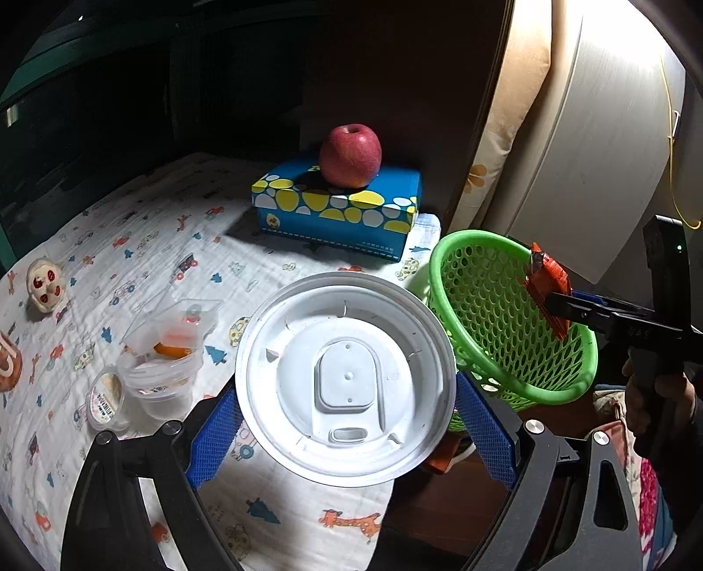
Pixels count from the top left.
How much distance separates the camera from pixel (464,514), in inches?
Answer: 22.7 inches
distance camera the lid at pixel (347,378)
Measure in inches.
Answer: 4.3 inches
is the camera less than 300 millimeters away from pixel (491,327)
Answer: no
